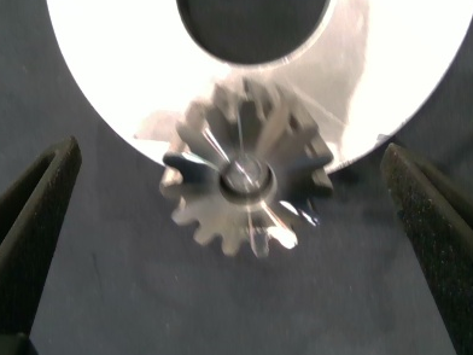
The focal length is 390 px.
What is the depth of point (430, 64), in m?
0.13
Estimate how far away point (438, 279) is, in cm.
9.5
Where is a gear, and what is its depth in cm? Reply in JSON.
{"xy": [249, 158], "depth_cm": 10.4}
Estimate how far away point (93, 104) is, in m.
0.15
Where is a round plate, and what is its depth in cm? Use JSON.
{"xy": [363, 73], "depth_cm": 13.4}
